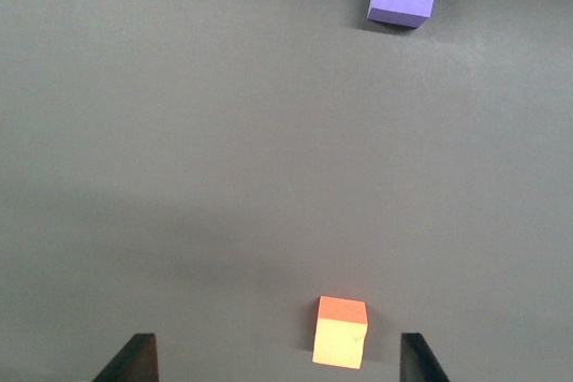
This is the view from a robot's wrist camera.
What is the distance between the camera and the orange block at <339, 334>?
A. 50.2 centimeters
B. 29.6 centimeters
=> A
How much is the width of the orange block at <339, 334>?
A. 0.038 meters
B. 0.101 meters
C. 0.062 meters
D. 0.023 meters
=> C
